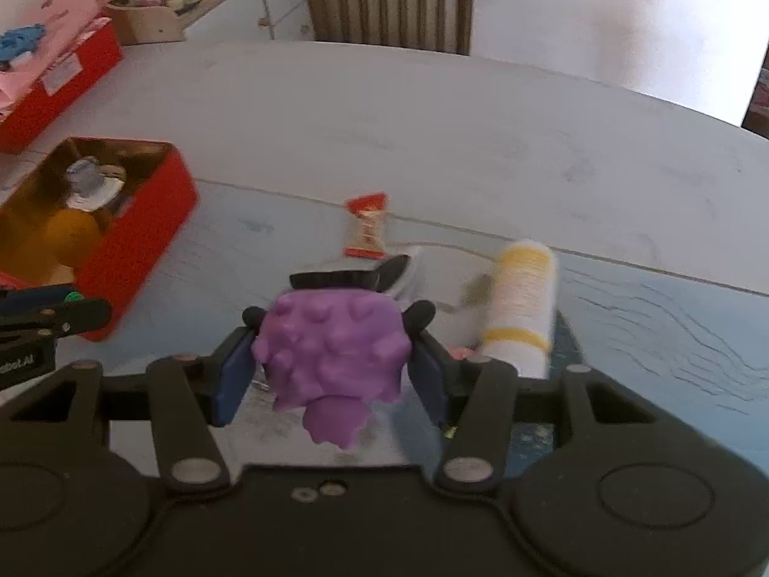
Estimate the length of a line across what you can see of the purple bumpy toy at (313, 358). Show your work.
Actual size ≈ 4.2 cm
Edge pixels: (253, 342), (400, 381)
Apparent size = √((400 - 253)² + (381 - 342)²) = 152 px
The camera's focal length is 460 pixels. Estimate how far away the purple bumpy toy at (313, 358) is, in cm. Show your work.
Distance from the camera = focal length · actual size / apparent size = 460 · 4.2 / 152 = 12.7 cm
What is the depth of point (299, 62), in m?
0.60
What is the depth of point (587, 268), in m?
0.33
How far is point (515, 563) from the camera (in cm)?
3.9
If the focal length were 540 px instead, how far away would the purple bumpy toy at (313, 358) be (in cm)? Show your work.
Distance from the camera = focal length · actual size / apparent size = 540 · 4.2 / 152 = 14.9 cm
